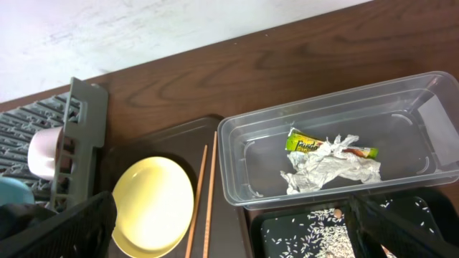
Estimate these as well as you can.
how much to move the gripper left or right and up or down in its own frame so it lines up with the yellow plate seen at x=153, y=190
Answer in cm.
15.0 centimeters left; 23.6 centimeters down
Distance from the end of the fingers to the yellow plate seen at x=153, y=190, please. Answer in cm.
40.9 centimeters
